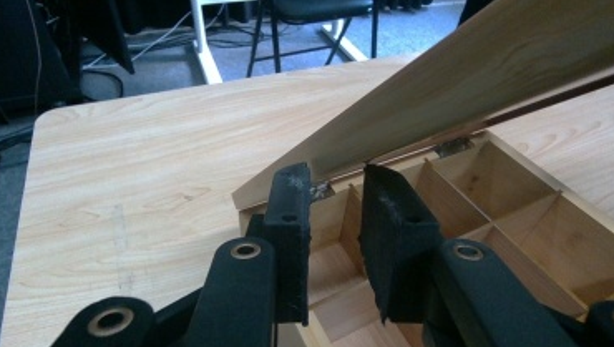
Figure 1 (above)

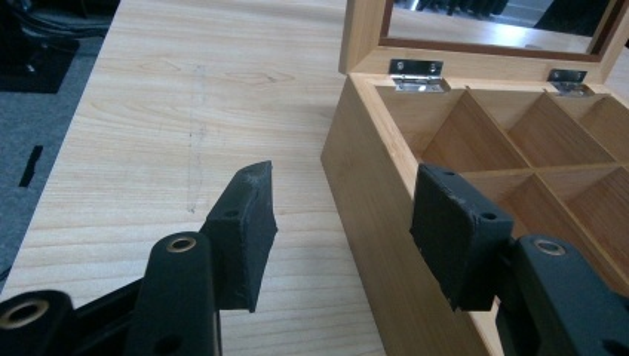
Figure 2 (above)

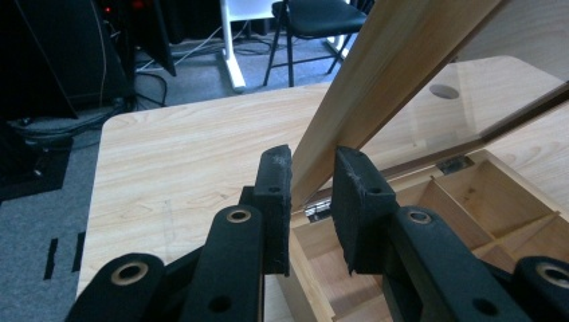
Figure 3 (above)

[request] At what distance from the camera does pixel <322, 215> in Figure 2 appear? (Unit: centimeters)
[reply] 20.9 cm.
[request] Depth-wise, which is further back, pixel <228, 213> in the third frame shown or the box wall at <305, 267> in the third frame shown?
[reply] The box wall at <305, 267> in the third frame shown.
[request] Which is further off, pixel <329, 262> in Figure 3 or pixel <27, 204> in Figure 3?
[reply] Pixel <27, 204> in Figure 3.
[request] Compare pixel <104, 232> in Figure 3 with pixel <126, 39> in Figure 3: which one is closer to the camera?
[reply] Pixel <104, 232> in Figure 3.
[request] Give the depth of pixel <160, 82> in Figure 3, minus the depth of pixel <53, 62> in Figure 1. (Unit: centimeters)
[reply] 42.3 cm.
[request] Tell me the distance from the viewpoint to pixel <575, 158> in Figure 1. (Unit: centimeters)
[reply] 41.4 cm.
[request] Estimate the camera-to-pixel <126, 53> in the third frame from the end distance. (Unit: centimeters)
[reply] 139.0 cm.
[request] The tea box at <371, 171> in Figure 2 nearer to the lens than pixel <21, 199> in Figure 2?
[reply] Yes.
